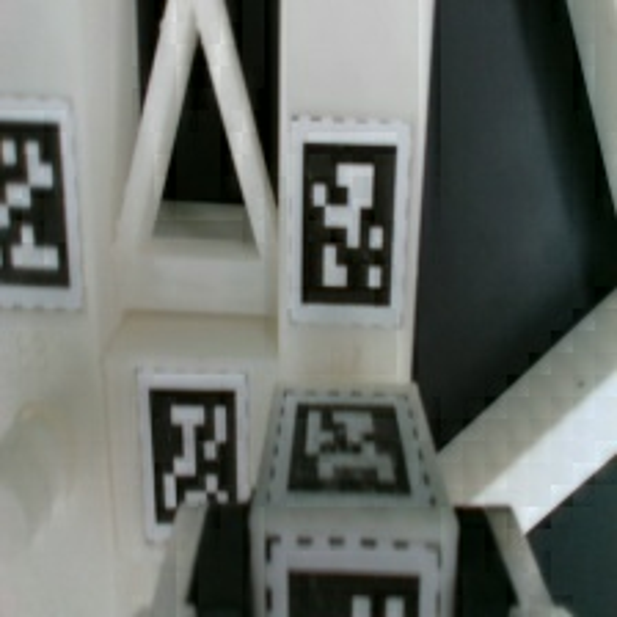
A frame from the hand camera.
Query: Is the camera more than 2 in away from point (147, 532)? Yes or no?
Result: yes
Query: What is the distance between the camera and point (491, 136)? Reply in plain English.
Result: Roughly 7 in.
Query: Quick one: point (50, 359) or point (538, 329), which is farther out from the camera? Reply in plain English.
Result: Point (538, 329), by depth.
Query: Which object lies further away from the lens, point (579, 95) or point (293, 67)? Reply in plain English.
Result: Point (579, 95) is the farther one.
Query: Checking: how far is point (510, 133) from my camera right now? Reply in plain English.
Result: Its depth is about 7 in.
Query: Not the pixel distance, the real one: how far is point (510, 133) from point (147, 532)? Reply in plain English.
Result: The distance is about 7 in.
